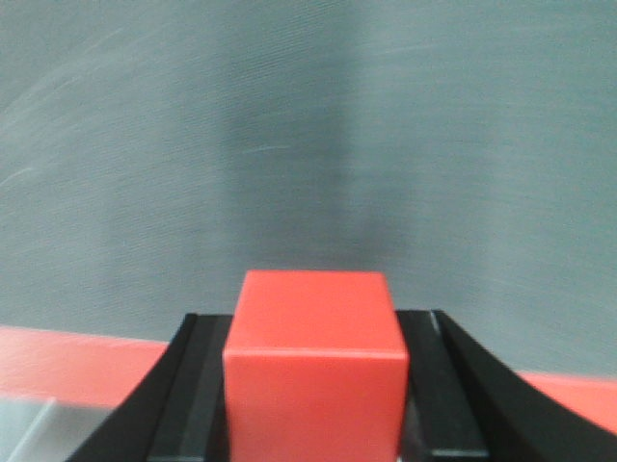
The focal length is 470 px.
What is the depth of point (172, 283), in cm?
21.5
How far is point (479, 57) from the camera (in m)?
0.212
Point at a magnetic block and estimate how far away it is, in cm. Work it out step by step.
Pixel: (315, 370)
Opposite edges: (224, 366), (408, 366)
Size in the image = 408 - 224 = 184 px
Actual size ≈ 3.4 cm
Distance from the camera = focal length · actual size / size in the image = 470 · 3.4 / 184 = 8.7 cm
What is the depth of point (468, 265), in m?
0.204
